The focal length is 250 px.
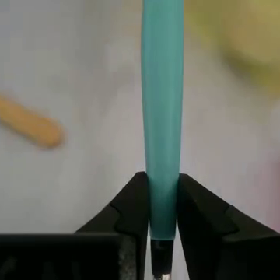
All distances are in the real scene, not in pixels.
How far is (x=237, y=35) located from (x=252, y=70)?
0.130 feet

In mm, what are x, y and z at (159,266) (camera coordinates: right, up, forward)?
(8, -50, 98)

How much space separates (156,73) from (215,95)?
183 millimetres

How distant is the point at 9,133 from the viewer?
19.0cm

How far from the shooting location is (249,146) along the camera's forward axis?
0.238 meters

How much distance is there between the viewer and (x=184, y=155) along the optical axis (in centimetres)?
21.8

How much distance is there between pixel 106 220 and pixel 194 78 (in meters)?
0.214

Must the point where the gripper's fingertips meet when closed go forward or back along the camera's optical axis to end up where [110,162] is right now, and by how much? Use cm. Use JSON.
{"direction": "forward", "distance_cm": 9.2}

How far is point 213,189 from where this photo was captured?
214 mm

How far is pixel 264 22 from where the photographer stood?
0.224m

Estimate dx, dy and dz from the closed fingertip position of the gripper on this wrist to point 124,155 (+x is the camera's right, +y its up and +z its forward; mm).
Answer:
(-22, 6, 96)

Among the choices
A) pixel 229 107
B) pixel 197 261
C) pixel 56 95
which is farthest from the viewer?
pixel 229 107

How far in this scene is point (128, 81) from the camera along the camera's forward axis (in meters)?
0.232

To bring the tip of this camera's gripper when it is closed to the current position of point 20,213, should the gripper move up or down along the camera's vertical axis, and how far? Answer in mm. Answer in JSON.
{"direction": "down", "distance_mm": 32}

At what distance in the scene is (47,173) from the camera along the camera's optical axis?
187mm

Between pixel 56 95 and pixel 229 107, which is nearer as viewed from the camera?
pixel 56 95

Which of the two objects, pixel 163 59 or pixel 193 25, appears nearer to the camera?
pixel 163 59

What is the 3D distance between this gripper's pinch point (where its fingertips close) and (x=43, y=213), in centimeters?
10.8

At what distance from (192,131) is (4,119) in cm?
15.6

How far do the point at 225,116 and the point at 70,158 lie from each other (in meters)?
0.151

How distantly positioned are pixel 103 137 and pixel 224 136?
113 mm

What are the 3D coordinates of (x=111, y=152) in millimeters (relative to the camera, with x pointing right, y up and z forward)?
(-23, -10, 204)

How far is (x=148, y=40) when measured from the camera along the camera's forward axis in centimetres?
8.1

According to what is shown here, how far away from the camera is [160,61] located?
8.1 cm

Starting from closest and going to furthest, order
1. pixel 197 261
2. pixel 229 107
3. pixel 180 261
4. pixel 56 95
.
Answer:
pixel 197 261, pixel 180 261, pixel 56 95, pixel 229 107

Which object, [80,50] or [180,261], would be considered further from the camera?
[80,50]

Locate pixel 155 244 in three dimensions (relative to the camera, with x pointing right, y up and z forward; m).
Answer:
(0.006, -0.040, 0.095)
